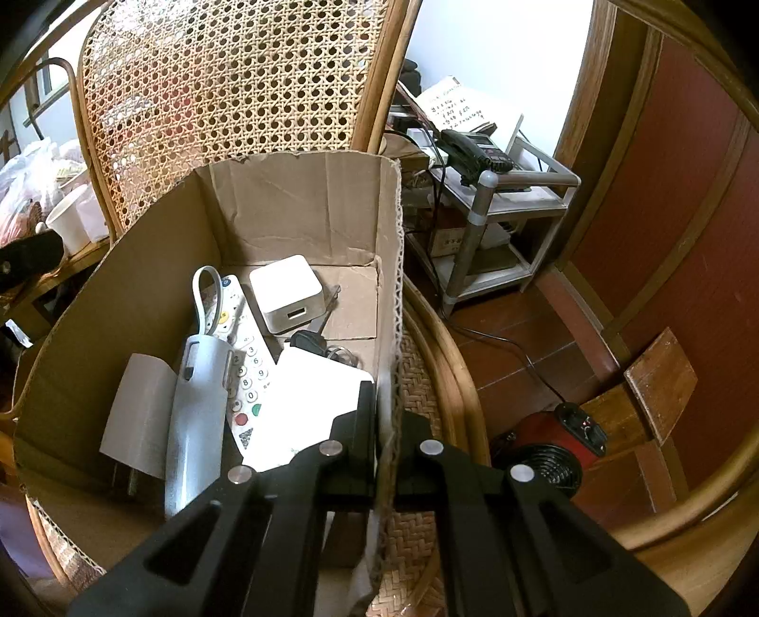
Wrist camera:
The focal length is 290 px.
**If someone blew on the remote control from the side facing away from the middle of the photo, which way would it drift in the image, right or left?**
Right.

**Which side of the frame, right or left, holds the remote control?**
Left.

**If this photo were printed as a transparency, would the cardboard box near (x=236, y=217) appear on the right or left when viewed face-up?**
Left.

